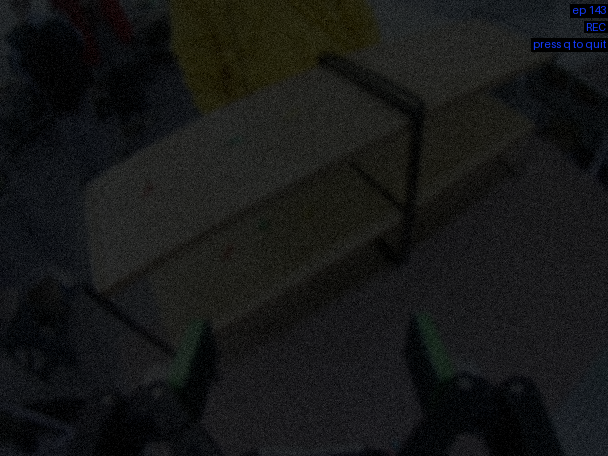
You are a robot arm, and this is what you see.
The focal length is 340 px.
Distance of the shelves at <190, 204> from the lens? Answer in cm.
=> 35.5cm.
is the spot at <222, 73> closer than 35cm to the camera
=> No.
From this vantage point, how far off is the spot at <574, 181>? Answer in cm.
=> 69.1cm.
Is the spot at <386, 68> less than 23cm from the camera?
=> No.
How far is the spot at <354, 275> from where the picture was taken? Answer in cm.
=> 65.7cm.
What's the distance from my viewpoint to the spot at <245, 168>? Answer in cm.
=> 37.2cm.
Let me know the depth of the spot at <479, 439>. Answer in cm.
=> 43.7cm.
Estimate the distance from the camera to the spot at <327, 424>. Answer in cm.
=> 50.2cm.
